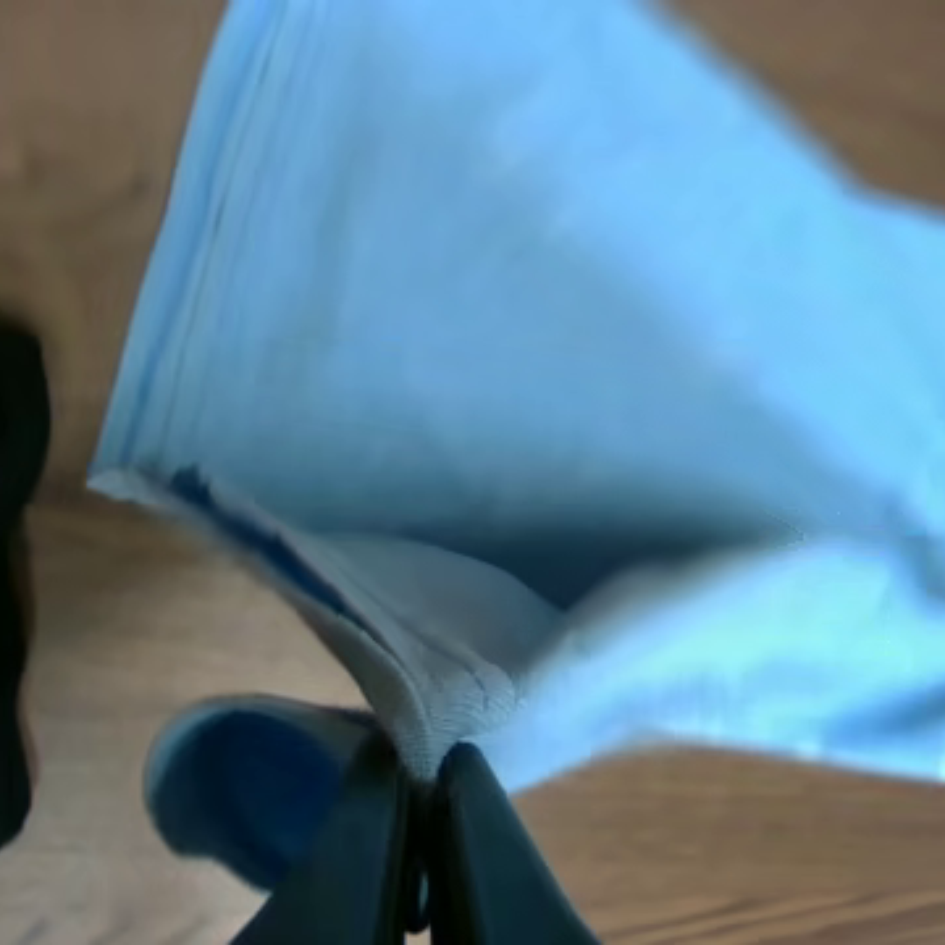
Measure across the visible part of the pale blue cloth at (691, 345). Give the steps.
True span ~ 29.4 cm
Edge pixels: (672, 741), (706, 52)
Apparent span = sqrt((706 - 672)**2 + (741 - 52)**2) = 690 px
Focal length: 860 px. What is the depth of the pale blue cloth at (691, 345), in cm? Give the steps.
Depth = focal length * true span / apparent span = 860 * 29.4 / 690 = 36.6 cm
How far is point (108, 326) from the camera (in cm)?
30.2
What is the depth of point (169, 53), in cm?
29.4
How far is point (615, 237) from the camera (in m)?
0.345
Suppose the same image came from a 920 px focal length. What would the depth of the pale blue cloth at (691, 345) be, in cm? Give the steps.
Depth = focal length * true span / apparent span = 920 * 29.4 / 690 = 39.2 cm
